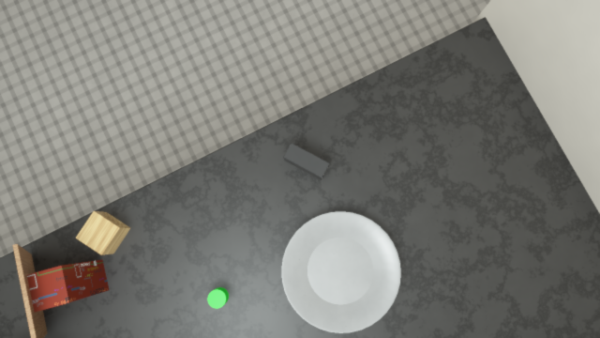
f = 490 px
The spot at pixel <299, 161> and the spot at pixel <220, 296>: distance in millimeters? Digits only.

226

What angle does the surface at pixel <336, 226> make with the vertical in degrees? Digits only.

67

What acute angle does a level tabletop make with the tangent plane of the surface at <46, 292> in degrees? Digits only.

0

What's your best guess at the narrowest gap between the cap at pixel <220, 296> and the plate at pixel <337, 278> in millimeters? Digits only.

83

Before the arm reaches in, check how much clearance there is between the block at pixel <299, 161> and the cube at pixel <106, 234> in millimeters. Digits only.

255

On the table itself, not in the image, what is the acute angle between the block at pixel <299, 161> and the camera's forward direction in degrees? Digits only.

58

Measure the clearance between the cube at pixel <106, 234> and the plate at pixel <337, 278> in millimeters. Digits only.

237

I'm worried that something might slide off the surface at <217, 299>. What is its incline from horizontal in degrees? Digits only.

0

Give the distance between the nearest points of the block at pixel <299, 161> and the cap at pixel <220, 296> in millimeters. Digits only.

212

